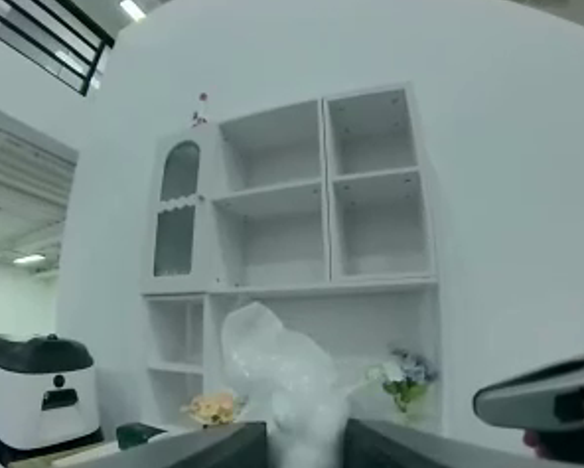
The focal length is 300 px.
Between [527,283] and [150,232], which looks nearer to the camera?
[527,283]

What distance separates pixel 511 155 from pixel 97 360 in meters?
2.135

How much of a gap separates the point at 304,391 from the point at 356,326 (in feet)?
3.100

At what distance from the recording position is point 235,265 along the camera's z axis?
1120 millimetres

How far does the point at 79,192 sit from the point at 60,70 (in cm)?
119.3

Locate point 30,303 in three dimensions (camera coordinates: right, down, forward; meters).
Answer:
(-4.391, 1.032, 3.962)

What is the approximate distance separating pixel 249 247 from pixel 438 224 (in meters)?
0.726

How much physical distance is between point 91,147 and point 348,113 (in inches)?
72.69

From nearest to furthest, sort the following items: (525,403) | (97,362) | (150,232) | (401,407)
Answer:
(525,403) → (401,407) → (150,232) → (97,362)

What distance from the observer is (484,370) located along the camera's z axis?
31.05 inches

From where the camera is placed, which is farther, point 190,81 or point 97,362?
point 190,81

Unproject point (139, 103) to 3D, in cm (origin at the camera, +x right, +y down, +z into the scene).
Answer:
(-99.8, -87.3, 178.7)

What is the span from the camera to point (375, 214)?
104.9 cm

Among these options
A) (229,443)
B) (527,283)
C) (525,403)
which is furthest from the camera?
(527,283)

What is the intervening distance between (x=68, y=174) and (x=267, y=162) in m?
2.475

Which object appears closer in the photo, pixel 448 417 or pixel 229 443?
pixel 229 443

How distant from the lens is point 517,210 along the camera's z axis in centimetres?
88.4

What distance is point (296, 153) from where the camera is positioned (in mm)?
1230

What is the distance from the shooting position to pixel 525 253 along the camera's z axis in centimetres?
84.0

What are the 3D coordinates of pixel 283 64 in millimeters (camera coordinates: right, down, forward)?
(-48, -858, 1413)

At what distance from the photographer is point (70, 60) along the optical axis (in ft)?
6.758

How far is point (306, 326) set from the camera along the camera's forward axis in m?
1.041

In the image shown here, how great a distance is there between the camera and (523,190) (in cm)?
89.2
